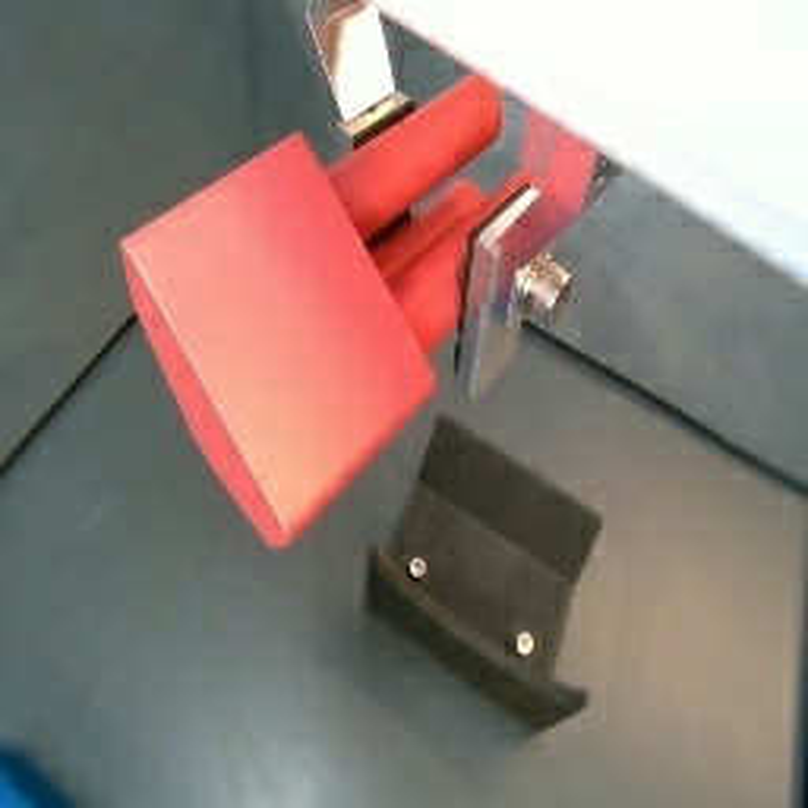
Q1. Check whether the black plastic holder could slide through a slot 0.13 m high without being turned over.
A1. Yep.

